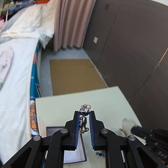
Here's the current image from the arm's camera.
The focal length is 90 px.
Input: Camera distance of the spot at (125, 51)? Measure in m. Round it. Tell me briefly.
Output: Roughly 0.83 m from the viewpoint.
Input: Determine whether the spot at (101, 158) or the spot at (52, 76) is closer to the camera. Tell me briefly.
Output: The spot at (101, 158).
Input: is the camera less than 0.97 m away from the spot at (35, 70)
Output: Yes
Input: What's the camera depth reading for the spot at (94, 34)? Measure in m. Round it. Answer in a sentence.
Output: Its depth is about 1.34 m.
Input: Does the spot at (83, 35) appear deeper in the image than the spot at (126, 100)?
Output: Yes
